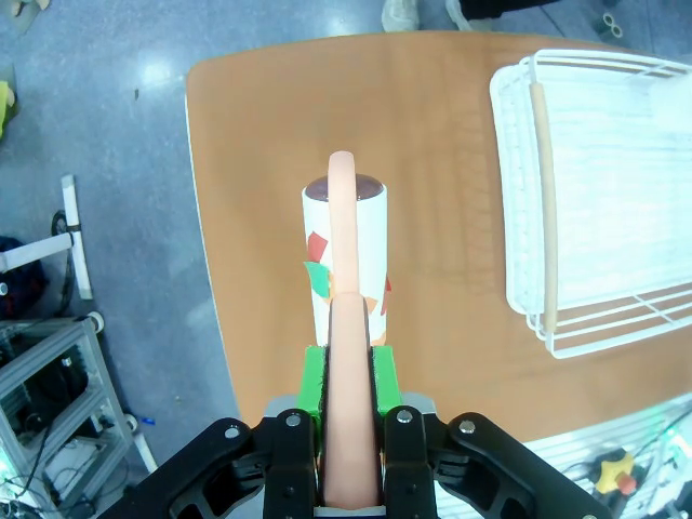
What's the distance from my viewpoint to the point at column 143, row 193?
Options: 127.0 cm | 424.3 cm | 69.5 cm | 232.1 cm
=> 127.0 cm
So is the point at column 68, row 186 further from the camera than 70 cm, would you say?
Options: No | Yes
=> Yes
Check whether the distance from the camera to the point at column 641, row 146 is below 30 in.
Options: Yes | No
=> Yes
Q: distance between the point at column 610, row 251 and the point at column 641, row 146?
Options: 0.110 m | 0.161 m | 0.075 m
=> 0.161 m
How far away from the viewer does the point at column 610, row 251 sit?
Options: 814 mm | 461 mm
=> 461 mm
